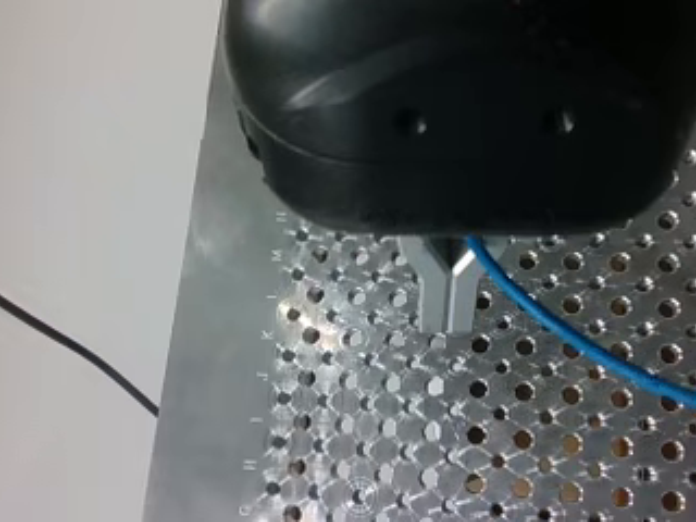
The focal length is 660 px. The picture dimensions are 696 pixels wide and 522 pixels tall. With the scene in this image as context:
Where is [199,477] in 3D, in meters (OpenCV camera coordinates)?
(-0.070, 0.102, 0.315)

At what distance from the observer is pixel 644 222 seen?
0.292 m

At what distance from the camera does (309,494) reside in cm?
29.9

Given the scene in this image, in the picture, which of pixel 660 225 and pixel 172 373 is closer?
pixel 660 225

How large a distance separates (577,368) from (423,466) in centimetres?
8.1

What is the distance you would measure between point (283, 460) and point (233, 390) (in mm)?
42

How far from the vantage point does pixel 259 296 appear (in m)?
0.330

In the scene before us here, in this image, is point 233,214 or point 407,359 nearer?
point 407,359

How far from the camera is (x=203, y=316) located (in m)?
0.336

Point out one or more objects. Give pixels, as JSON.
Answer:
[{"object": "blue cable", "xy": [627, 370]}]

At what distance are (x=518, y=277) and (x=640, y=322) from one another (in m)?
0.056

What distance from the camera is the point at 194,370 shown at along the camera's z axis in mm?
329

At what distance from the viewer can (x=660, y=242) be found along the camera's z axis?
287 mm

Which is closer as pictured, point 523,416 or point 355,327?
point 523,416

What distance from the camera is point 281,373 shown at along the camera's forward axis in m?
0.317

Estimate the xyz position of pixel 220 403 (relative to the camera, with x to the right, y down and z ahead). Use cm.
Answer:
(-6.1, 6.9, 32.2)

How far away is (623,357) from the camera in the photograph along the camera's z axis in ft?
0.920

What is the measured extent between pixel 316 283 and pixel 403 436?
84 millimetres
